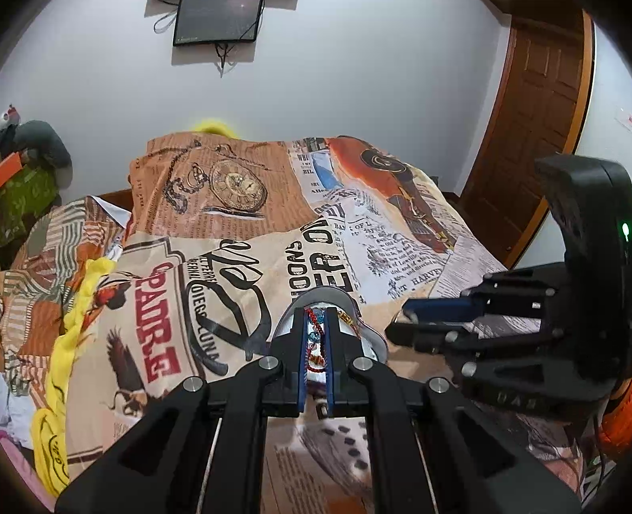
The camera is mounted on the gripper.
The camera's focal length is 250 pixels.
the depth at pixel column 460, row 257? In cm, please. 34.8 cm
the depth at pixel column 305, row 71? In cm, please. 102.4 cm
the depth at pixel column 218, row 360? In cm, please. 19.3 cm
the depth at pixel column 462, row 353? In cm, please. 10.1 cm
the depth at pixel column 358, row 102? In cm, please. 123.8 cm
the depth at pixel column 181, row 307? In cm, please. 20.8 cm
